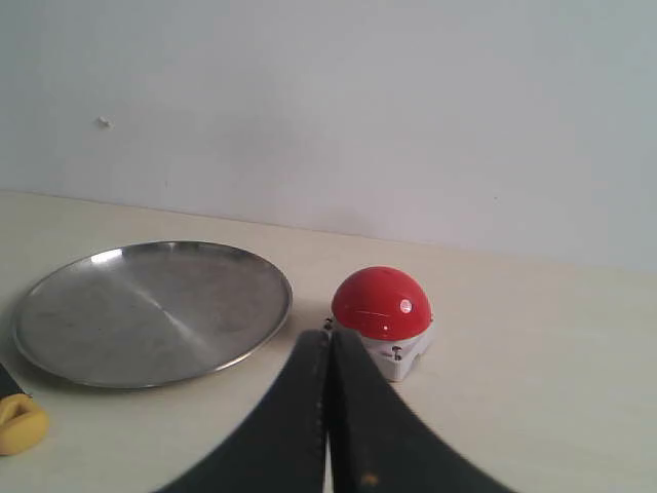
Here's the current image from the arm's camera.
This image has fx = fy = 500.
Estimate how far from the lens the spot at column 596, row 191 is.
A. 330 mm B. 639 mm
B

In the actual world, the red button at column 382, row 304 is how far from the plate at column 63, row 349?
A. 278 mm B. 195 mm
A

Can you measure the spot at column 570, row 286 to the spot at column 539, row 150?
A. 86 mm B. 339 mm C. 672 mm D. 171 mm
D

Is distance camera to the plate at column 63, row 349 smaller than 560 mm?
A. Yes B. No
A

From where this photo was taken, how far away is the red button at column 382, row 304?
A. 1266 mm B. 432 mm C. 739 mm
B

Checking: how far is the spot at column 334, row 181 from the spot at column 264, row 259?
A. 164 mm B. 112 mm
A

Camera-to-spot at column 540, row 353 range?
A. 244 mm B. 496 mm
B

